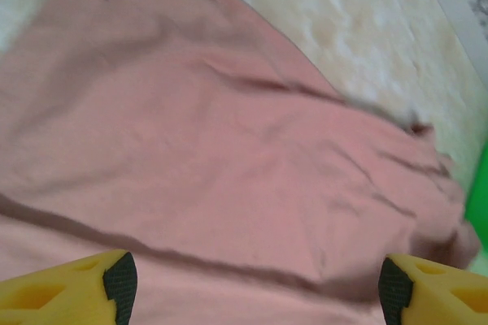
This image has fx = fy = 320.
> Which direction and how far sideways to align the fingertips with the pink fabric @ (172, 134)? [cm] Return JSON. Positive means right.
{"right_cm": -6.9}
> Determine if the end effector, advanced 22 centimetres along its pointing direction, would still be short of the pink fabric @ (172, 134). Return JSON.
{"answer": false}
